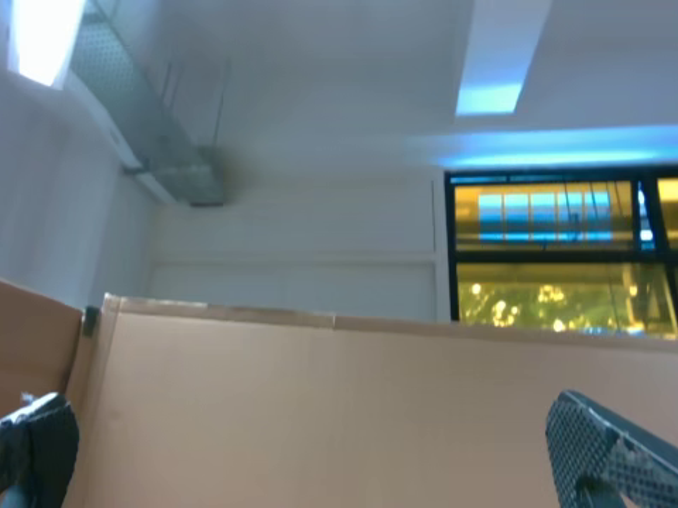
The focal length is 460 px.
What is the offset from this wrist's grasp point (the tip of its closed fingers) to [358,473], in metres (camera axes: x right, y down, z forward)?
(0.040, 0.371, 0.749)

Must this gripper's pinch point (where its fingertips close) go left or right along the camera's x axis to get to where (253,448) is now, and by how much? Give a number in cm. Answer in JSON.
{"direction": "left", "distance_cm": 15.9}

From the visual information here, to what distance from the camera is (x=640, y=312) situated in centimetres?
241.3

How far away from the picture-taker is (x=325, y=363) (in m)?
0.91

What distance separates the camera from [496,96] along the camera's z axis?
2160 millimetres

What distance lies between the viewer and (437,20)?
7.312ft

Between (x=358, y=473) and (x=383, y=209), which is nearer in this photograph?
(x=358, y=473)

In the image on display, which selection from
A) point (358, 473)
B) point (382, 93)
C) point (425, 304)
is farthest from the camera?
point (382, 93)

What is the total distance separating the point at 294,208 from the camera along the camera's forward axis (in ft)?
8.46

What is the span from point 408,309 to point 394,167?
0.83 m

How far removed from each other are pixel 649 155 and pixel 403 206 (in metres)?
1.32

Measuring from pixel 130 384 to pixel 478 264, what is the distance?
2.00 meters

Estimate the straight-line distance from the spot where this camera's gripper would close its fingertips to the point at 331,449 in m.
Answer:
0.83

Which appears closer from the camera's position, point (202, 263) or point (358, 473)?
point (358, 473)

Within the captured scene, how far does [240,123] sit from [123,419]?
191.1cm

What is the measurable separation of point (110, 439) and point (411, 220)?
183.2 centimetres

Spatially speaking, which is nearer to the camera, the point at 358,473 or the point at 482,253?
the point at 358,473

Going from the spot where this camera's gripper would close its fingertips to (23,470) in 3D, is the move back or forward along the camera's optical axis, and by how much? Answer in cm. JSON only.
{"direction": "back", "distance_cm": 2.2}

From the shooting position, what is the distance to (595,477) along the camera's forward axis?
81 millimetres

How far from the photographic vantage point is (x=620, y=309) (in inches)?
95.36

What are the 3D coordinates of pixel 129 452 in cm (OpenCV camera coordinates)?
(-41.4, 39.2, 87.8)

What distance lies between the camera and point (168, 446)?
0.88m

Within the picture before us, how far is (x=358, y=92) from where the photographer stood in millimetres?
2461

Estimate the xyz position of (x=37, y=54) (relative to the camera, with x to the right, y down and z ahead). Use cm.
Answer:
(-115.3, -76.5, 168.0)

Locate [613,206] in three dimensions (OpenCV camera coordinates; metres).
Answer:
(1.496, -0.259, 2.566)

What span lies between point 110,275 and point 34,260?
1.284ft

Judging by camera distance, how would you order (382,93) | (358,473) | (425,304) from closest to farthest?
(358,473) → (425,304) → (382,93)
